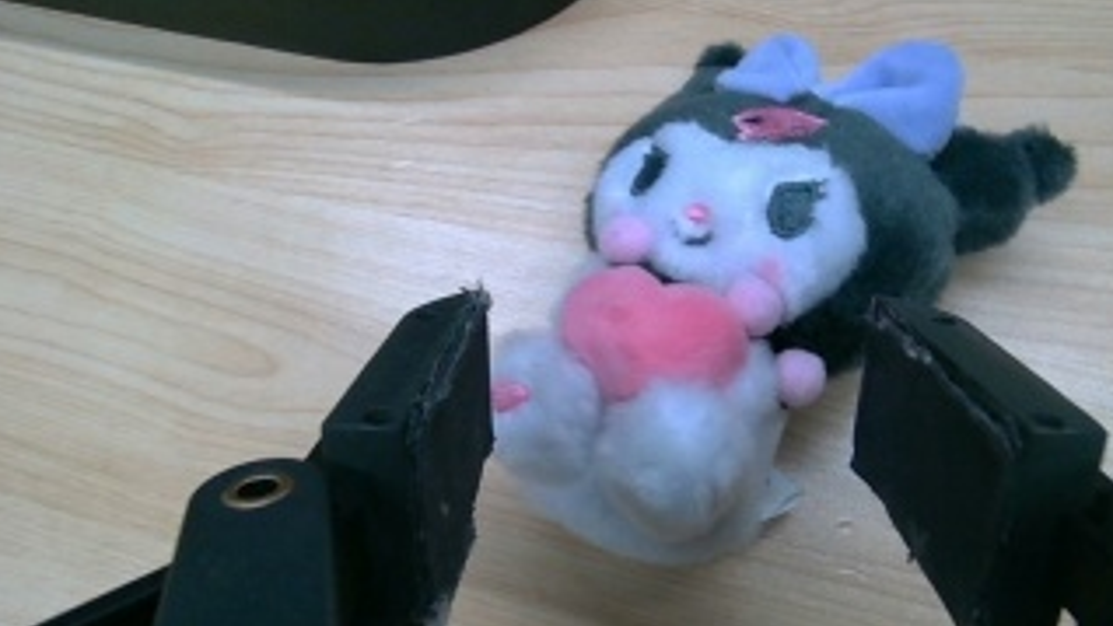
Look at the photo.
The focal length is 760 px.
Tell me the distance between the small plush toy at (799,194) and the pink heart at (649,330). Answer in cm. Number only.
4.0

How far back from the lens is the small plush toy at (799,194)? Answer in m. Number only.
0.139

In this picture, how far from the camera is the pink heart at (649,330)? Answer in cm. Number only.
12.5

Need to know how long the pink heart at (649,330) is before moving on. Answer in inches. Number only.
1.1

